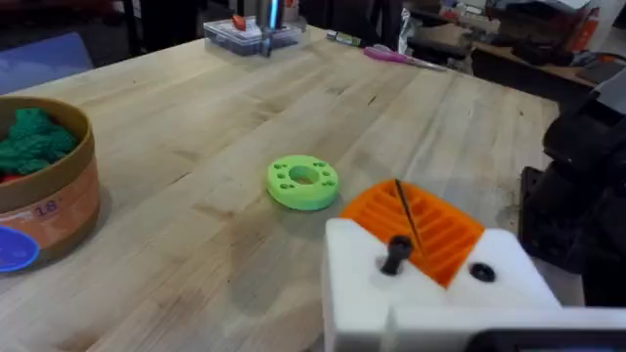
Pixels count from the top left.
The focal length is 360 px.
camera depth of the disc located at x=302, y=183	45 cm
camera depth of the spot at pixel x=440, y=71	89 cm
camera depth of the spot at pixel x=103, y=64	254 cm
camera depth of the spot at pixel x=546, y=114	77 cm
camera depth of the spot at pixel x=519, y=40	192 cm
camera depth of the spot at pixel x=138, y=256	33 cm
